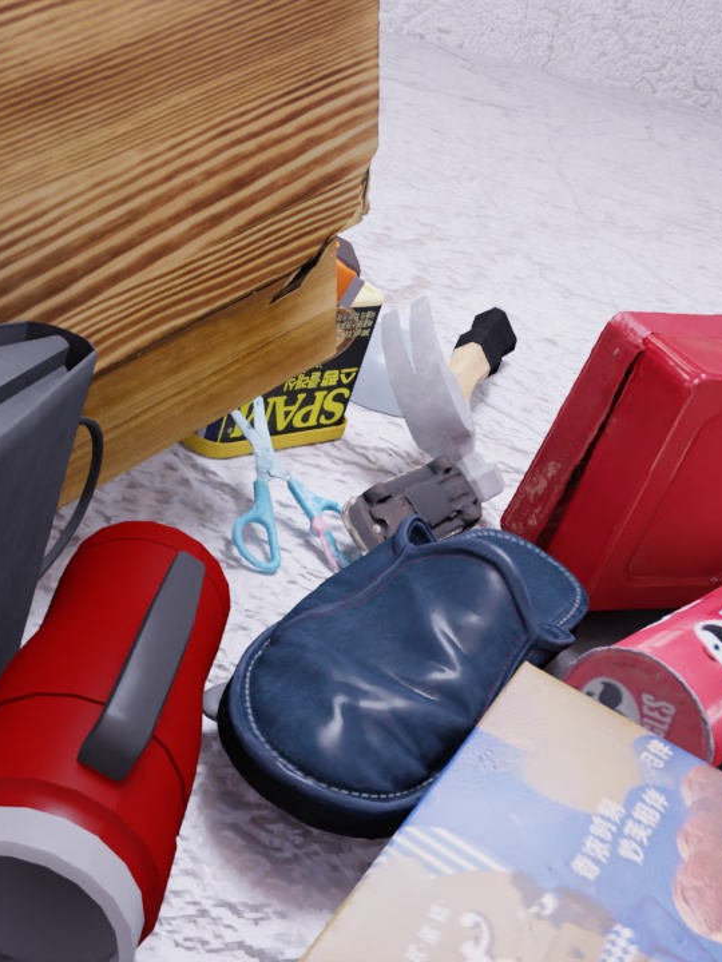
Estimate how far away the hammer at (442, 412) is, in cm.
90.6
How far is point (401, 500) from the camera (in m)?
0.703
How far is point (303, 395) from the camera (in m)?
0.760
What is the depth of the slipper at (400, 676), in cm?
55.6
